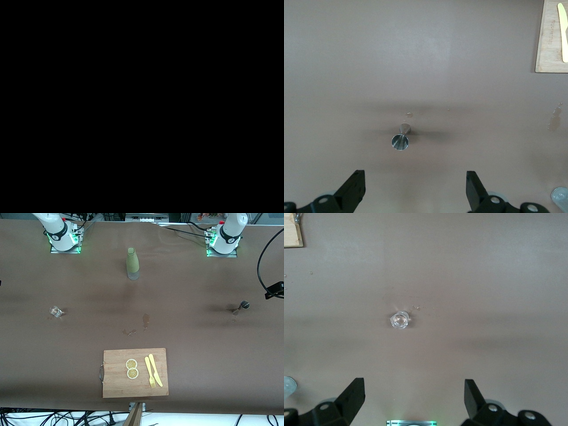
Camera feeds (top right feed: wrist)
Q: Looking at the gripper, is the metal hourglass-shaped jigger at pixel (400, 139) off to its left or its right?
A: To center on the metal hourglass-shaped jigger at pixel (400, 139), the arm must translate left.
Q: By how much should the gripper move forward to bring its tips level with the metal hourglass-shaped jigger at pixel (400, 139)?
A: Looking down the gripper's axis, the fingertips are behind the metal hourglass-shaped jigger at pixel (400, 139) by 31.4 centimetres.
